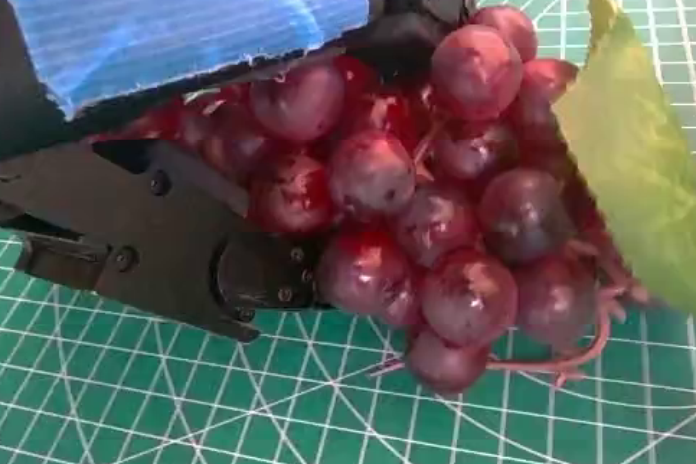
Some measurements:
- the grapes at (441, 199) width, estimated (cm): 1.5
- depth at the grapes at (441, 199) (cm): 10.9
